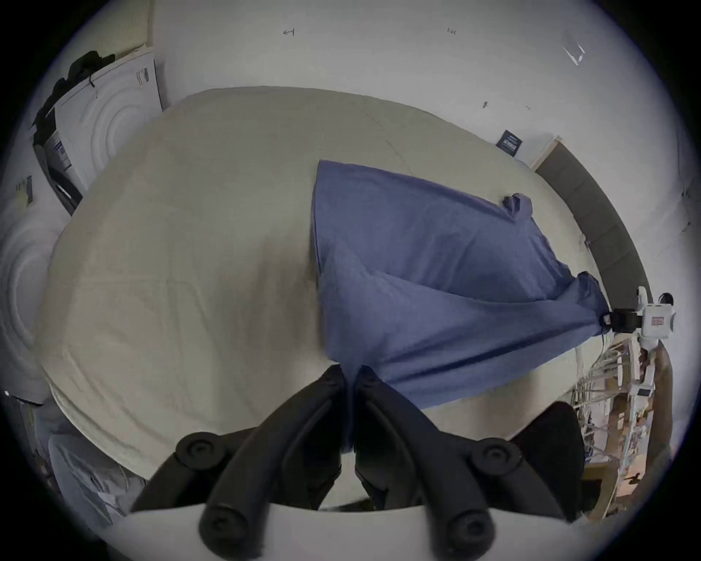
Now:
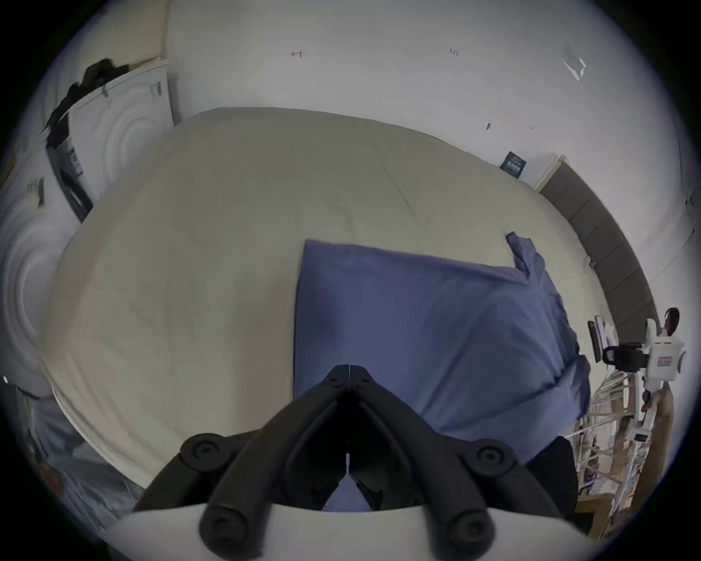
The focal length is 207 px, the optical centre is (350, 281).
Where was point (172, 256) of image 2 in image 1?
[174, 228]
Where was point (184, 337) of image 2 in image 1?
[192, 310]
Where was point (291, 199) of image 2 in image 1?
[298, 167]
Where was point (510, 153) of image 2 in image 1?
[507, 132]
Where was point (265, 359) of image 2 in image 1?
[284, 325]
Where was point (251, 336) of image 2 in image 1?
[267, 302]
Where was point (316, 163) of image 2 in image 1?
[318, 133]
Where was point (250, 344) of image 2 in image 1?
[267, 310]
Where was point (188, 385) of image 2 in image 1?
[199, 363]
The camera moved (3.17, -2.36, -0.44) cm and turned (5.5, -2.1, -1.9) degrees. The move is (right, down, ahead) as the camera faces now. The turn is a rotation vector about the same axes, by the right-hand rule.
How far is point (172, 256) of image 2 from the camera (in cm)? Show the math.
Match in image 1: (174, 228)
Lens distortion: too large to triangulate
Depth ~ 23.8 cm
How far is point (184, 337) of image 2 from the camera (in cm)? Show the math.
Match in image 1: (192, 310)
Lens distortion: too large to triangulate
Depth ~ 19.4 cm
